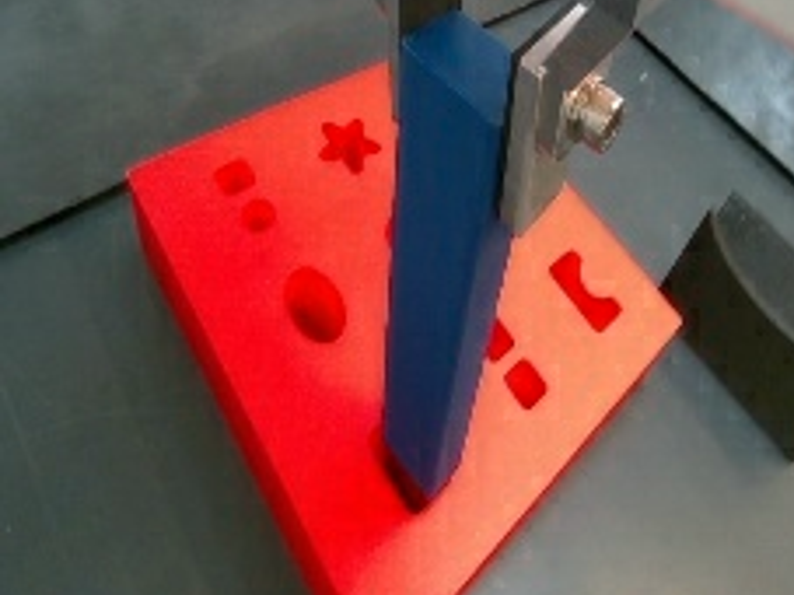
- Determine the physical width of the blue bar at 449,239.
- 36 millimeters.
